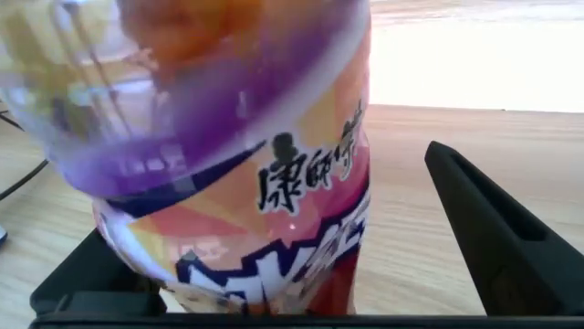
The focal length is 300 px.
Is the spot at (390,205) farther from the camera than the spot at (549,306), or is it the other way around?
Options: the spot at (390,205) | the spot at (549,306)
Answer:
the spot at (390,205)
Does the spot at (458,79) lie farther from the camera than the spot at (46,300)?
Options: Yes | No
Answer:
Yes
Depth ordering question: the spot at (384,92) in front of the spot at (528,64) relative to the camera?
Options: No | Yes
Answer:
No
What's the depth of the spot at (428,113) in this frame?
Options: 19.4 cm | 29.0 cm
Answer:
29.0 cm
Roughly how far is the spot at (390,205) from the spot at (384,92) in the actual scene?
Options: 55.5 cm | 109.7 cm | 28.1 cm | 14.2 cm
Answer:
14.2 cm
Could you work out the distance between the spot at (428,113) and the spot at (528,64)?
Options: 1.8 cm | 0.8 cm | 8.5 cm | 3.9 cm
Answer:
8.5 cm
